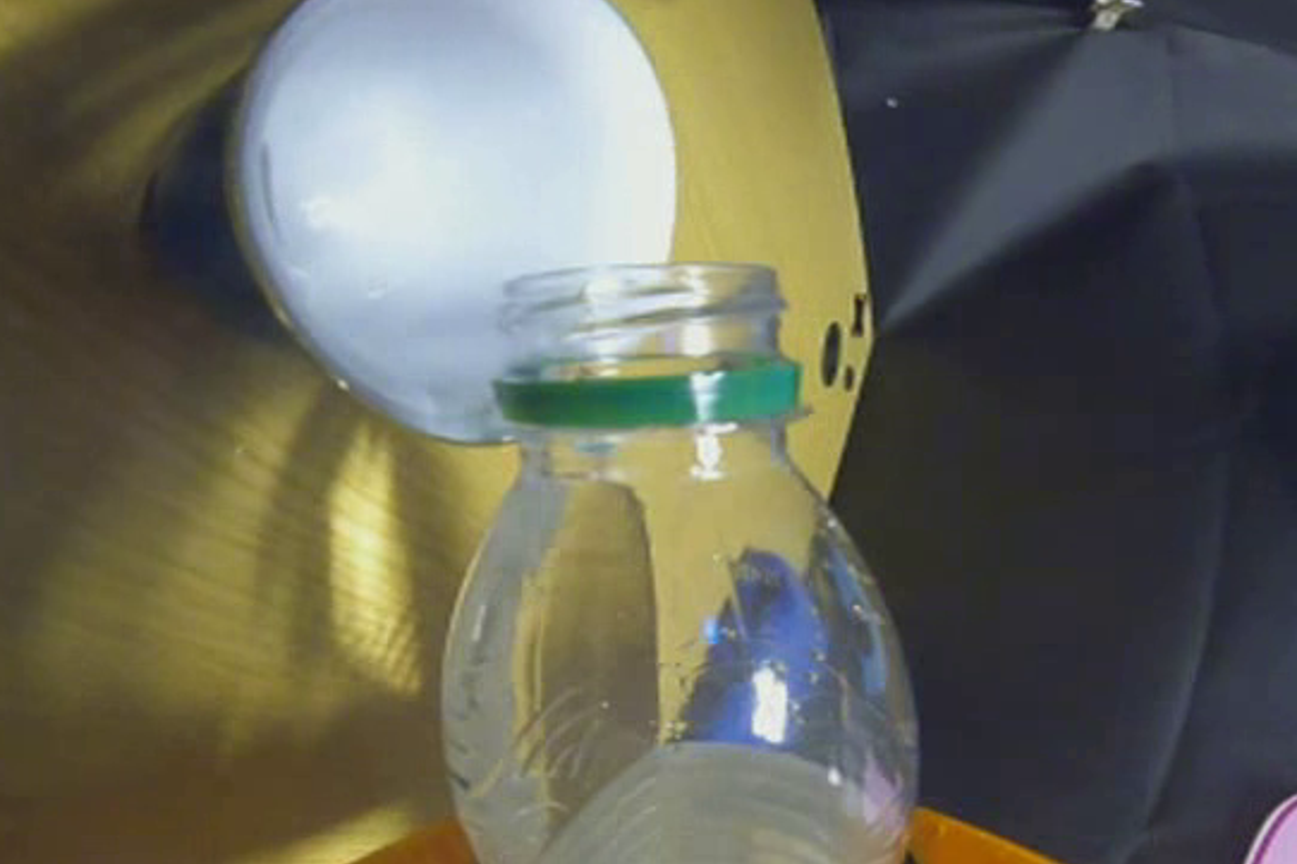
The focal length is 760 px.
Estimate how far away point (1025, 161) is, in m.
0.481
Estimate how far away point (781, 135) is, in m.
0.370
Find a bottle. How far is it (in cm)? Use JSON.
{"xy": [678, 716], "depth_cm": 8.8}
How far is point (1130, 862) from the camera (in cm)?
36.7
